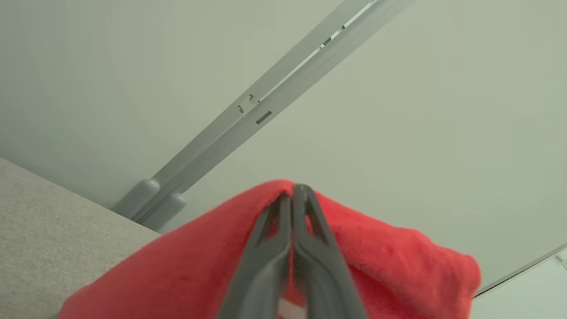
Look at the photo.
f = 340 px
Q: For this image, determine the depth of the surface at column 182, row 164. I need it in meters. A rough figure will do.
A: 0.63m.
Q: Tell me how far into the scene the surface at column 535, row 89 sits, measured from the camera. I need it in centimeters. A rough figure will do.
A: 69cm.
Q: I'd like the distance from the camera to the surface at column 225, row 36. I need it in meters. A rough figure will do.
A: 0.52m.
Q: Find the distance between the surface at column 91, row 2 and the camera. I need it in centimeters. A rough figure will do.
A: 45cm.
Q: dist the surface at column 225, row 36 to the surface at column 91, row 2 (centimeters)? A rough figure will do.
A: 19cm.
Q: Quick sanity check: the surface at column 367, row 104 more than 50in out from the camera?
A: No.
